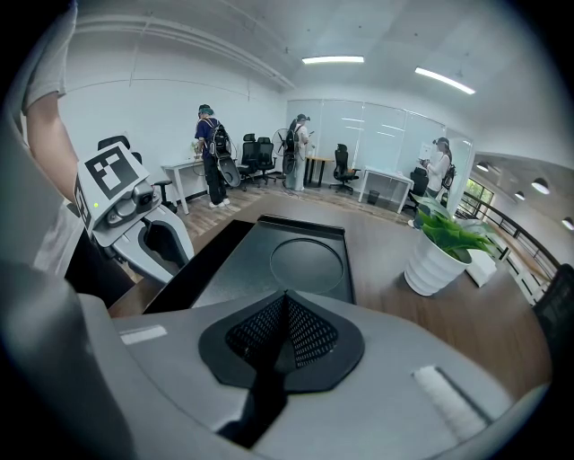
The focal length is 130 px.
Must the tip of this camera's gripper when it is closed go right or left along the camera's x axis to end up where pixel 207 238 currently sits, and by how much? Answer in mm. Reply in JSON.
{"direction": "left", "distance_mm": 169}

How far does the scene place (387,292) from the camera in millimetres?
181

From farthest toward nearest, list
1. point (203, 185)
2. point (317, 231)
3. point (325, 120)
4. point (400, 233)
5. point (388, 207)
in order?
point (325, 120), point (388, 207), point (203, 185), point (400, 233), point (317, 231)

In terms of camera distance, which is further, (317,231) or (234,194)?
(234,194)

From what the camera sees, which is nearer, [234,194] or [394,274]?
[394,274]

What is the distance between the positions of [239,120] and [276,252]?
11.295 feet

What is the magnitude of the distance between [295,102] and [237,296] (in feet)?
15.21

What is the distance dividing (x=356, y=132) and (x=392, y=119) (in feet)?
3.12

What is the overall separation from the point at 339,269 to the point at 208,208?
91.54 inches

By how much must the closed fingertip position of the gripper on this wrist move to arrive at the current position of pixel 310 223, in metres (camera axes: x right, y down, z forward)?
(0.041, -0.055, 0.095)

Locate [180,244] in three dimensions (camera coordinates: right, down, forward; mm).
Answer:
(-147, 28, 158)

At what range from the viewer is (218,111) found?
6.589ft

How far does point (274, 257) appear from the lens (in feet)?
0.51

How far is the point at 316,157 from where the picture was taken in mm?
3265

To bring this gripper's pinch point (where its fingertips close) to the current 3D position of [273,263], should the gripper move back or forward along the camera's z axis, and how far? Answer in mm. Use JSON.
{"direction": "forward", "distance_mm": 39}

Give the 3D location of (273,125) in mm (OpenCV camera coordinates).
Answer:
(-408, -2760, 3288)

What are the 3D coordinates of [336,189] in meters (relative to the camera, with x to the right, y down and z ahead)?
(1.300, -0.941, 3.435)

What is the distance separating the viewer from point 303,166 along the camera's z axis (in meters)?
2.87

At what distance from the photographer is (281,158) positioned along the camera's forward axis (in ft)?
12.21

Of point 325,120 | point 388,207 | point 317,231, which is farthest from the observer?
point 325,120

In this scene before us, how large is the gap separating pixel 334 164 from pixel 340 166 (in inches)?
14.87

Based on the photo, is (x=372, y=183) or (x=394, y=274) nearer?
(x=394, y=274)

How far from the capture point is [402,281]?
0.20m

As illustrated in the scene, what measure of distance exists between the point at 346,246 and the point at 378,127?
389.1 cm

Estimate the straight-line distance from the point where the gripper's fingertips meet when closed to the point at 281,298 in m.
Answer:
0.01

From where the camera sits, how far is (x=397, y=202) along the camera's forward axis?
2.76 m

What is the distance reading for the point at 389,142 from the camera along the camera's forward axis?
8.184 ft
